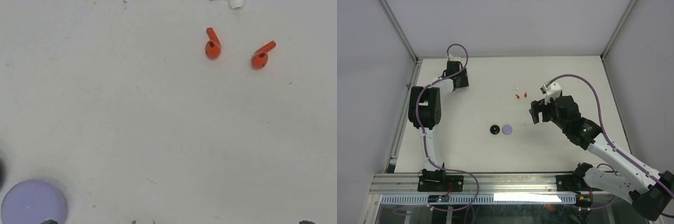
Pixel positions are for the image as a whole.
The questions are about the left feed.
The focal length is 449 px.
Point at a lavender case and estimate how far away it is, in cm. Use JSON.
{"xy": [34, 207], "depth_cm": 34.3}
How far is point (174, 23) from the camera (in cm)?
40.7
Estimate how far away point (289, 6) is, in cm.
41.0
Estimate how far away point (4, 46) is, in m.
0.404
